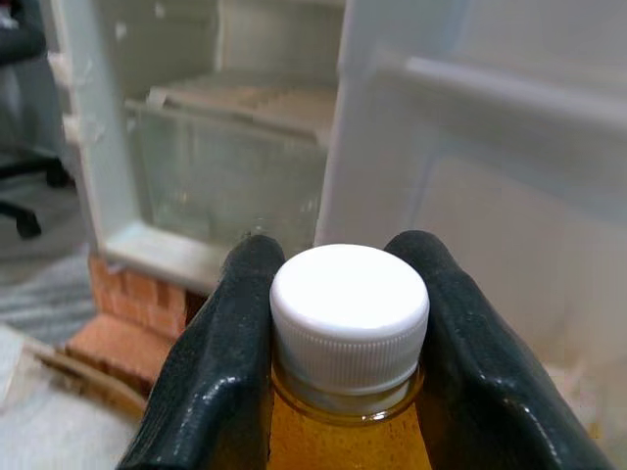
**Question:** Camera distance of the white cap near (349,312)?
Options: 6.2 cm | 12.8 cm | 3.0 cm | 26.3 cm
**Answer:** 6.2 cm

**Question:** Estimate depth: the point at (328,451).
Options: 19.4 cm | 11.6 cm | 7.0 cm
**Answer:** 7.0 cm

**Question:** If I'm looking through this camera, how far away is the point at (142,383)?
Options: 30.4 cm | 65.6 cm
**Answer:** 65.6 cm

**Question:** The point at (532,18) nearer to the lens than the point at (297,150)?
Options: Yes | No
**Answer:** Yes

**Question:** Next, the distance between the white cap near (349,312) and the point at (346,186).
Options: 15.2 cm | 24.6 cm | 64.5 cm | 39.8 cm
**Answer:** 24.6 cm

